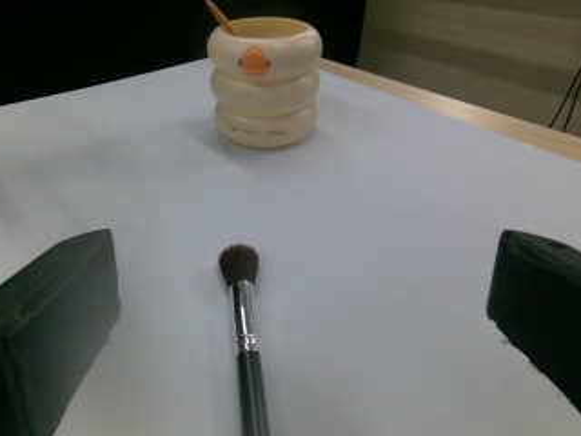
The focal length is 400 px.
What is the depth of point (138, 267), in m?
0.253
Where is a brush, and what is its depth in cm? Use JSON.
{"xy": [238, 260], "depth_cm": 23.6}
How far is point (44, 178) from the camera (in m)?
0.341
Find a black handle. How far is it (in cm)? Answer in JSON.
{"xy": [247, 358], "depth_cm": 18.8}
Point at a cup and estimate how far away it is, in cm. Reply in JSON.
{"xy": [264, 80], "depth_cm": 32.8}
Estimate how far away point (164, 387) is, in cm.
18.9
